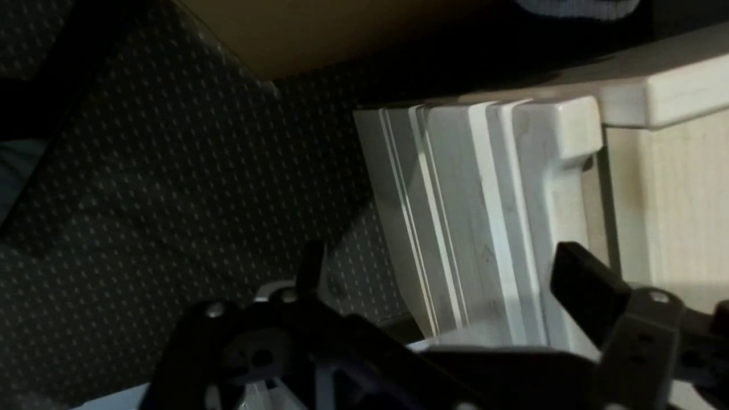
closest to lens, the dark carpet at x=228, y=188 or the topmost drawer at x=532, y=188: the topmost drawer
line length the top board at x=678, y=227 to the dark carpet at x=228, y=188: 81.4 cm
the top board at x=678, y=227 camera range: 16.7 cm
